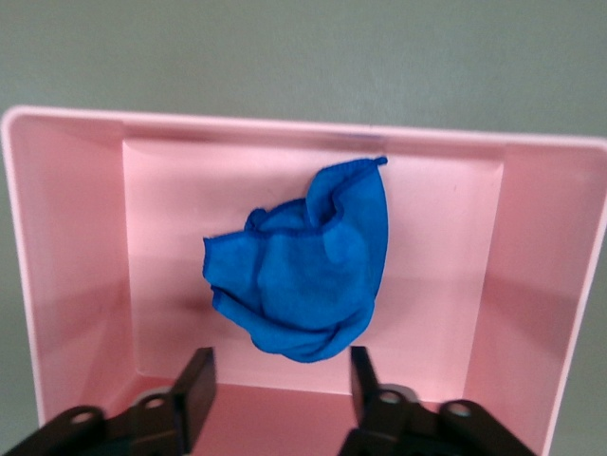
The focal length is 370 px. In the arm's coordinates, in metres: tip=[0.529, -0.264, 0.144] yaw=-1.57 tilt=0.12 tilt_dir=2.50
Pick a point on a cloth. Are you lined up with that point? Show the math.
Cloth: pixel (296, 277)
Going straight down, the gripper lands at: (298, 285)
Error right in the picture ≈ -0.002 m
Error up in the picture ≈ 0.005 m
Picture right, in the arm's axes = (cos(yaw), sin(yaw)) = (cos(-1.57), sin(-1.57)) = (0.001, -1.000)
Picture up, in the arm's axes = (-sin(yaw), cos(yaw)) = (1.000, 0.001)
Move = error right × picture right + error up × picture up = -0.002 × (0.001, -1.000) + 0.005 × (1.000, 0.001) = (0.005, 0.002) m
New position = tip + move = (0.529, -0.264) + (0.005, 0.002) = (0.534, -0.262) m
Length of the move = √(0.005² + 0.002²) = 0.005 m
Lined up (within 0.02 m)? 0.005 < 0.02, so yes
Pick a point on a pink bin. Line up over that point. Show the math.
Pink bin: pixel (119, 194)
Going straight down, the gripper lands at: (298, 285)
Error right in the picture ≈ -0.147 m
Error up in the picture ≈ 0.061 m
Picture right, in the arm's axes = (cos(yaw), sin(yaw)) = (cos(-1.57), sin(-1.57)) = (0.001, -1.000)
Picture up, in the arm's axes = (-sin(yaw), cos(yaw)) = (1.000, 0.001)
Move = error right × picture right + error up × picture up = -0.147 × (0.001, -1.000) + 0.061 × (1.000, 0.001) = (0.061, 0.147) m
New position = tip + move = (0.529, -0.264) + (0.061, 0.147) = (0.590, -0.117) m
Length of the move = √(0.061² + 0.147²) = 0.159 m
Lined up already (within 0.02 m)? 0.159 ≥ 0.02, so no
